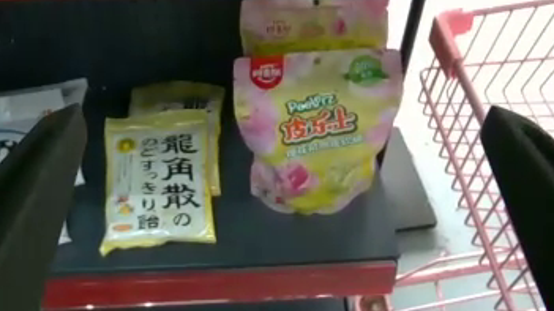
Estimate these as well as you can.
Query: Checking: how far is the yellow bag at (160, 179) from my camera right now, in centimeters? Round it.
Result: ~62 cm.
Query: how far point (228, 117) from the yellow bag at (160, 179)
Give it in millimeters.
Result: ~144 mm.
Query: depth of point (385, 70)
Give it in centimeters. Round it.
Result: ~53 cm.
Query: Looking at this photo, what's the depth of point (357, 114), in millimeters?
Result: ~537 mm.
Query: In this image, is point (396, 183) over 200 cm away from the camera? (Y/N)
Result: N.
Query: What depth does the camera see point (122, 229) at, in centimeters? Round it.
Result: ~58 cm.
